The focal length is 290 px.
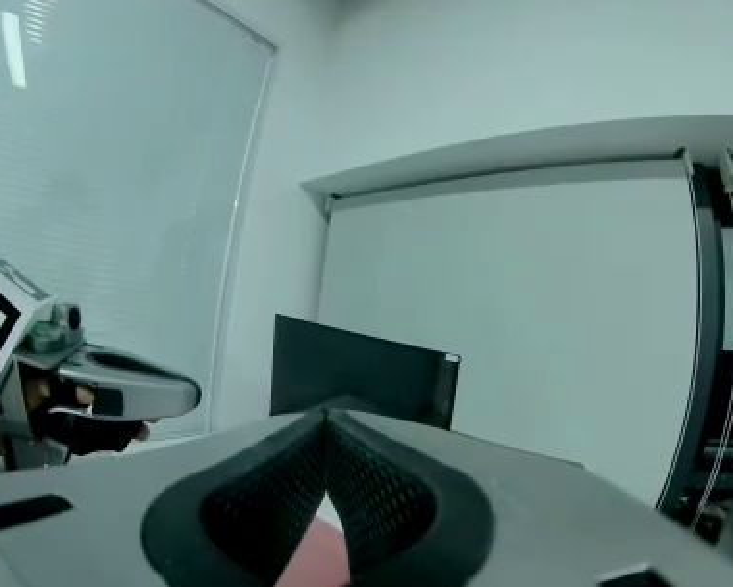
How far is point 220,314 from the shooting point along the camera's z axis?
1.033 meters

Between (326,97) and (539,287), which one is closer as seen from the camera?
(539,287)

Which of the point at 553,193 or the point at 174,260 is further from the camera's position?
the point at 174,260

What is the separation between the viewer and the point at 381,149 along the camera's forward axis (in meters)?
0.997

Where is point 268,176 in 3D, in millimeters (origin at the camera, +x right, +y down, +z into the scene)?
(-413, -501, 1126)

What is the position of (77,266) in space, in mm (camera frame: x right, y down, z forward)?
(-856, -60, 617)

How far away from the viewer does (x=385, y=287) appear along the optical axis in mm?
1120

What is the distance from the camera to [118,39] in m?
0.557

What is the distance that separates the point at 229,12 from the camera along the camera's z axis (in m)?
0.837

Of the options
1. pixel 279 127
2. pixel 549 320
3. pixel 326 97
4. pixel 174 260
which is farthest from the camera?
pixel 326 97

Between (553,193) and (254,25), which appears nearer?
(553,193)

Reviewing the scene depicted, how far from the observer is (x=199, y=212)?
0.928 meters

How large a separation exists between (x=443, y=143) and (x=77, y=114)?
1.185 metres

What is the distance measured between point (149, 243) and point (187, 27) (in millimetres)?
904

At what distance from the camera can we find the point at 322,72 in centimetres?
130.1

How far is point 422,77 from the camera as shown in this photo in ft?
3.043

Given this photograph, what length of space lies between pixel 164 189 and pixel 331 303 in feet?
2.678

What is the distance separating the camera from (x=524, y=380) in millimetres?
805

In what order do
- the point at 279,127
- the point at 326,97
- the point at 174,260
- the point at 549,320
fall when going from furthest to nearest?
the point at 326,97 → the point at 279,127 → the point at 174,260 → the point at 549,320

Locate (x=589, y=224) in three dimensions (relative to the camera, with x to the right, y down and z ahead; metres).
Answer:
(0.643, -0.181, 0.730)

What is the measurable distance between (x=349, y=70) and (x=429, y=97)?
1.857 feet

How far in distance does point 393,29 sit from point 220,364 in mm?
1659

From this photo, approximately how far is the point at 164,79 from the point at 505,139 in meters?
1.181
